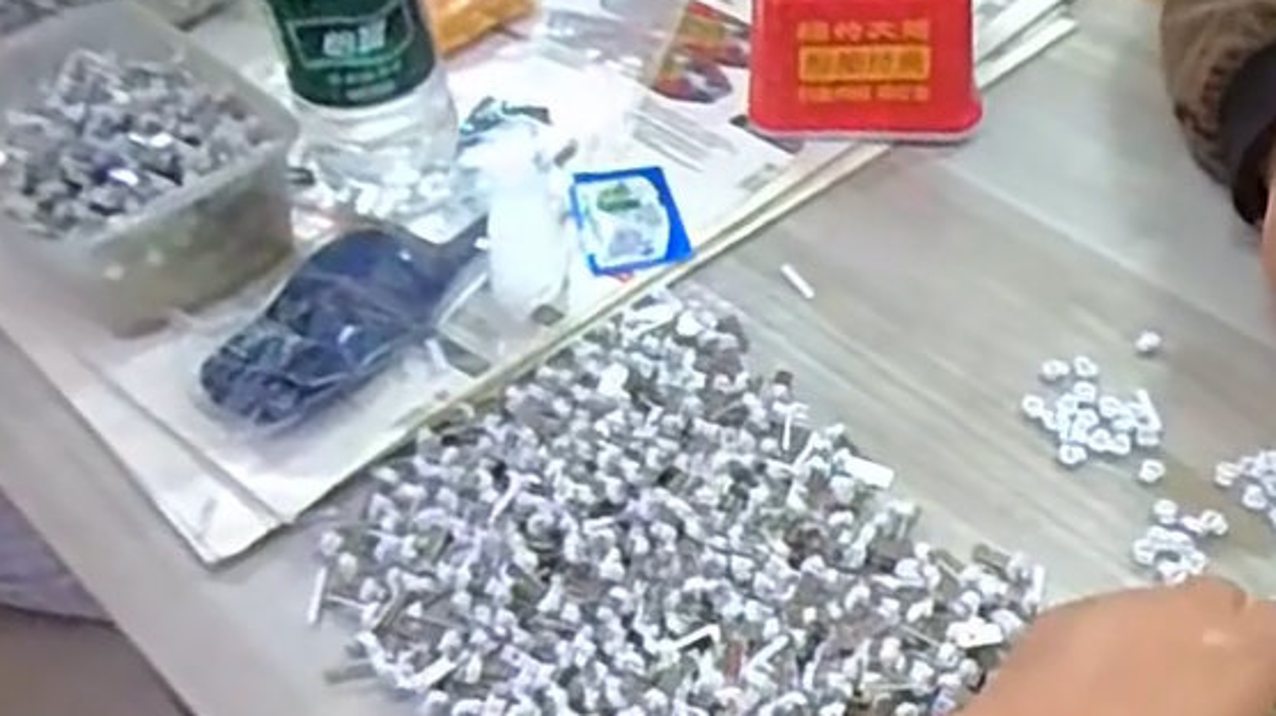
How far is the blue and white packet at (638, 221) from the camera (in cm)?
59.2
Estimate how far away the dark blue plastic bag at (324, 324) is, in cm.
53.1
